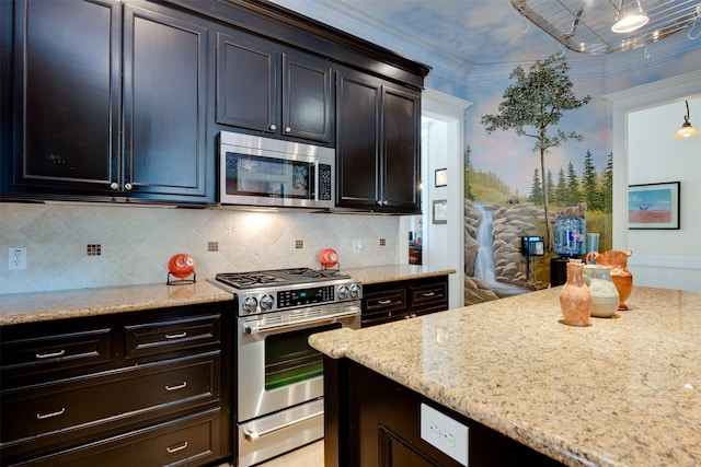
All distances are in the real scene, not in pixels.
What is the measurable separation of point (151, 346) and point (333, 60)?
220 cm

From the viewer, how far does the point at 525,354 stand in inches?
39.4

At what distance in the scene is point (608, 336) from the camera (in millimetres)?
1176

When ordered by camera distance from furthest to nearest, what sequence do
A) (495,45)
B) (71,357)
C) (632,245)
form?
1. (632,245)
2. (495,45)
3. (71,357)

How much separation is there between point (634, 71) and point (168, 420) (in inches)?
192

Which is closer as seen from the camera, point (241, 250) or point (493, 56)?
point (241, 250)

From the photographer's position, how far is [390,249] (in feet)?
11.6

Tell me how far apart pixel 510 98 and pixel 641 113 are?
2458 millimetres

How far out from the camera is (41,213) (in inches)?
77.2

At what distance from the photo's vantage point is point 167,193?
2.00m

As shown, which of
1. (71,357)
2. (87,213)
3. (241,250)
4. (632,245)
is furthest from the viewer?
(632,245)

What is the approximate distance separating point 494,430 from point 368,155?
2372mm

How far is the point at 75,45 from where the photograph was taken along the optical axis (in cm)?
176

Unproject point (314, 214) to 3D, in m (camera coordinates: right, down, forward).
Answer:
(-0.30, -0.15, 3.00)

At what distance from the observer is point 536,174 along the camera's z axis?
390 centimetres

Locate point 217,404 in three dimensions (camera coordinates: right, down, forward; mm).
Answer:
(-715, 918, 1937)

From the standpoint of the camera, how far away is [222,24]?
2.17 m

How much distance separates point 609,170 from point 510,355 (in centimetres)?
367

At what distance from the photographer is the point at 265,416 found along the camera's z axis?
2.06m

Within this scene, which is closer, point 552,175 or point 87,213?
point 87,213

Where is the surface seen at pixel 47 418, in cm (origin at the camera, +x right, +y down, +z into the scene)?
(-130, 79, 154)

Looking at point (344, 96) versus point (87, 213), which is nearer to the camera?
point (87, 213)

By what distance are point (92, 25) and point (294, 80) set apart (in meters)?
1.11
